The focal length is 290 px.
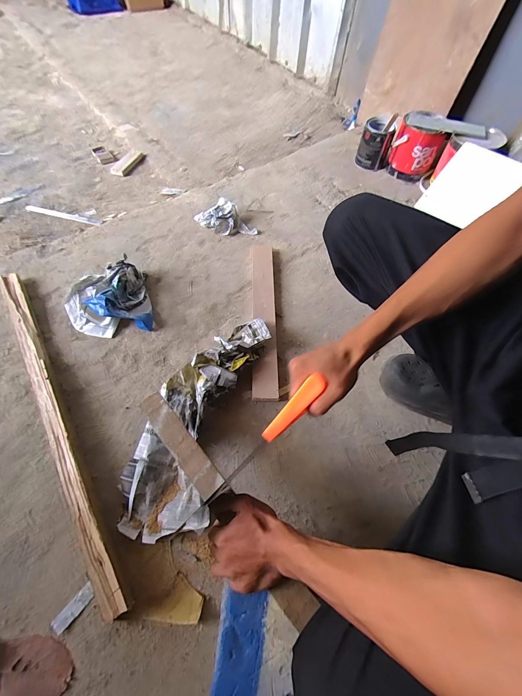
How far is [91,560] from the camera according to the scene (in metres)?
0.451

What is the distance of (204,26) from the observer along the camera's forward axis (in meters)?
1.829

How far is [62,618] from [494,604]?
571 millimetres

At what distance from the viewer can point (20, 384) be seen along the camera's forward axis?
0.612 metres

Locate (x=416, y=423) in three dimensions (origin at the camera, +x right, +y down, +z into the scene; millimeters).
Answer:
(327, 158, 606)

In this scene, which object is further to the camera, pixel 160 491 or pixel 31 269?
pixel 31 269

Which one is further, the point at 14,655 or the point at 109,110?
the point at 109,110

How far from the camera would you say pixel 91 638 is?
42.7 cm

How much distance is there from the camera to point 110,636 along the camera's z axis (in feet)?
1.406

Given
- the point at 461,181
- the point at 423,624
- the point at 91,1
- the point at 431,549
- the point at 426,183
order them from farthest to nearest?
the point at 91,1 → the point at 426,183 → the point at 461,181 → the point at 431,549 → the point at 423,624

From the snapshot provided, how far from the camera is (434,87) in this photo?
1019mm

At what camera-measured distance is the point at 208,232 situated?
2.843 feet

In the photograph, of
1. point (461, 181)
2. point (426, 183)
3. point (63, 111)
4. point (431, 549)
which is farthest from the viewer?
point (63, 111)

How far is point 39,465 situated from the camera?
541 mm

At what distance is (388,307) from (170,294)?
0.559 m

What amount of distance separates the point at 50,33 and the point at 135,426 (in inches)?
85.23

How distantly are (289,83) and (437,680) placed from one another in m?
2.242

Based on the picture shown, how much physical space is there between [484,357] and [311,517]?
378mm

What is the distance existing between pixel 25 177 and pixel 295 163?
0.969m

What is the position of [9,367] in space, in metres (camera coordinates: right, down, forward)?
(-0.553, 0.043, 0.632)

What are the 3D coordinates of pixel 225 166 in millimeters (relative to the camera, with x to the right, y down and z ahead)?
(-139, -705, 1120)

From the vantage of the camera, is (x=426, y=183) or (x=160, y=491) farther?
(x=426, y=183)

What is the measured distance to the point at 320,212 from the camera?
0.946 meters
